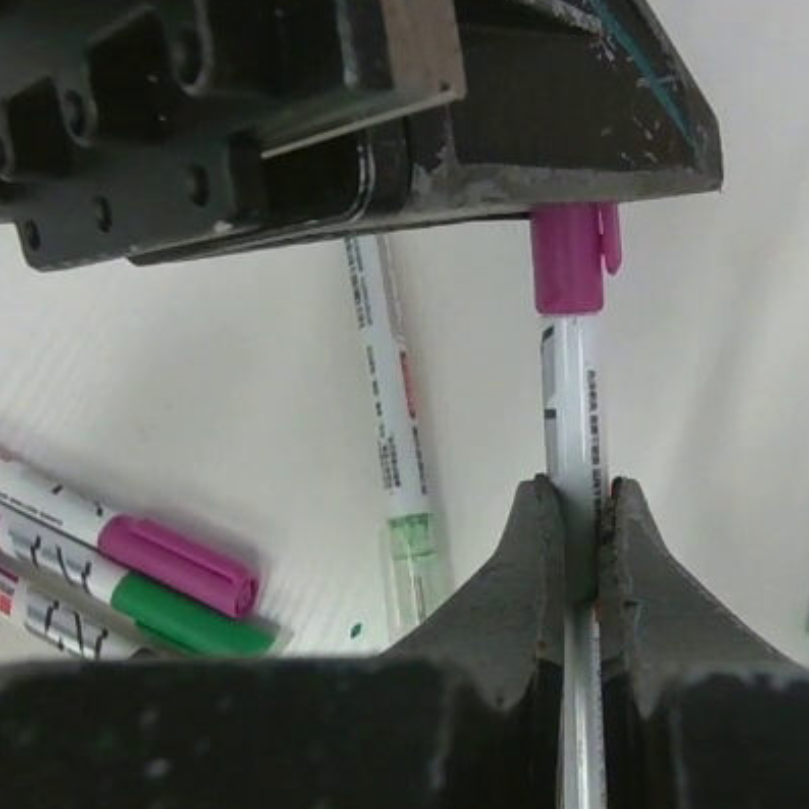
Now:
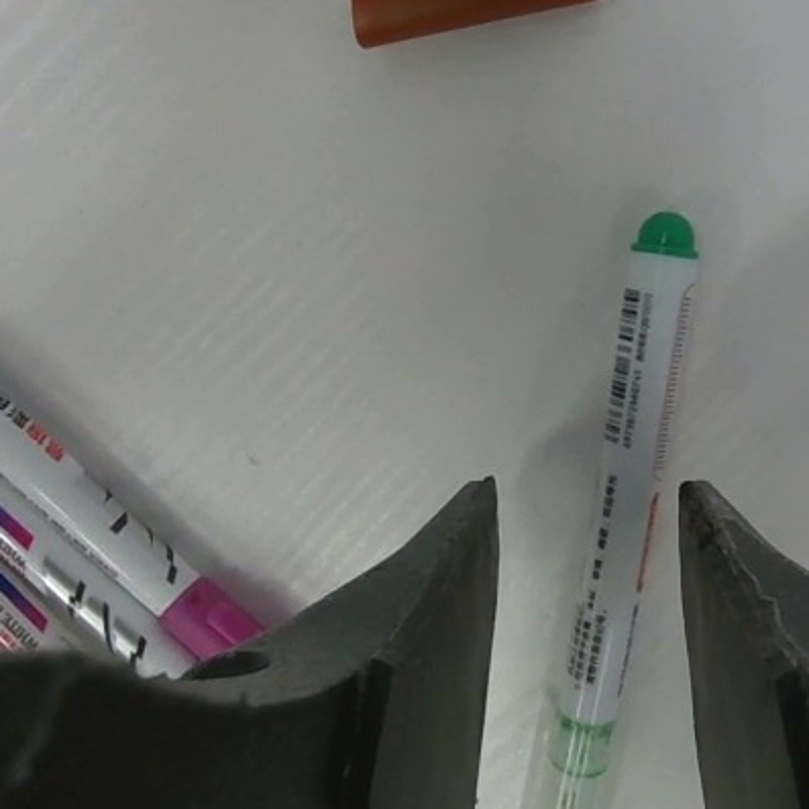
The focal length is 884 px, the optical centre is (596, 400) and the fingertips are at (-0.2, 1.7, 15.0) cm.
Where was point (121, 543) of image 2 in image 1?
[59, 502]
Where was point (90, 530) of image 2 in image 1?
[37, 500]
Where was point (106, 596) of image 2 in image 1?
[56, 541]
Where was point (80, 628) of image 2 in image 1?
[42, 570]
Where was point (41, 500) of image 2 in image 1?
out of view
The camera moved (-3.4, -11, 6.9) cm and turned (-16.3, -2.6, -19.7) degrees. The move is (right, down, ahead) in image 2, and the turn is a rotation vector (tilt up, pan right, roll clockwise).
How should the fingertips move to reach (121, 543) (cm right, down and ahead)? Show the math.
In image 1: (59, 502)
Lens distortion: small
Without the rotation = (59, 502) rotated by (16.3, 2.6, 19.7) degrees = (134, 70)
Shift in y = 70 − 543 = -473 px
Pixels from centre = 70 − 400 = -330 px
Depth = (focal length × move down − pixels from centre × move ahead) / shift = (884 × (-11) − (-330) × 6.9) / (-473) = (-9724 − (-2277)) / (-473) = -7447 / (-473) = 15.7 cm
Right of the camera = (x − centre x) × depth / focal length = (121 − 596) × 15.7 / 884 = -8.4 cm
Down from the camera = (y − centre y) × depth / focal length = (543 − 400) × 15.7 / 884 = 2.5 cm
Offset = (right, down, depth) − fingertips = (-8.4, 2.5, 15.7) − (-0.2, 1.7, 15.0) = (-8.2, 0.8, 0.7) cm
Would closing now pinch that exact spot? no
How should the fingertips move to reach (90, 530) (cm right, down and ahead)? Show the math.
In image 1: (37, 500)
Lens distortion: small
Without the rotation = (37, 500) rotated by (16.3, 2.6, 19.7) degrees = (113, 61)
Shift in y = 61 − 530 = -469 px
Pixels from centre = 61 − 400 = -339 px
Depth = (focal length × move down − pixels from centre × move ahead) / shift = (884 × (-11) − (-339) × 6.9) / (-469) = (-9724 − (-2339.1)) / (-469) = -7384.9 / (-469) = 15.7 cm
Right of the camera = (x − centre x) × depth / focal length = (90 − 596) × 15.7 / 884 = -9.0 cm
Down from the camera = (y − centre y) × depth / focal length = (530 − 400) × 15.7 / 884 = 2.3 cm
Offset = (right, down, depth) − fingertips = (-9.0, 2.3, 15.7) − (-0.2, 1.7, 15.0) = (-8.8, 0.6, 0.7) cm
Would closing now pinch that exact spot? no
